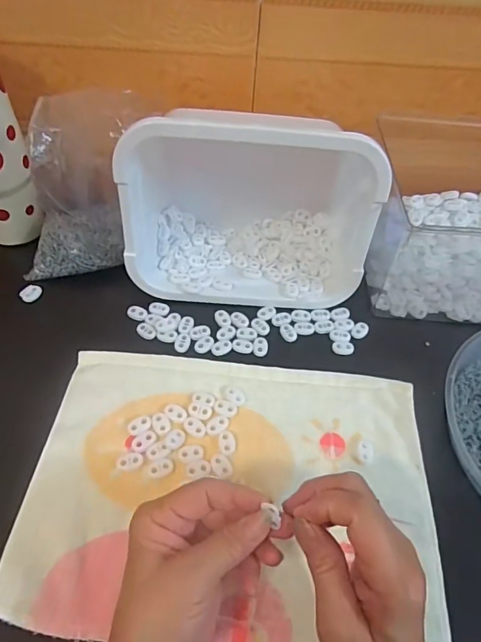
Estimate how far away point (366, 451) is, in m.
0.380
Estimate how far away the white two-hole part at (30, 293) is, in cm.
47.6
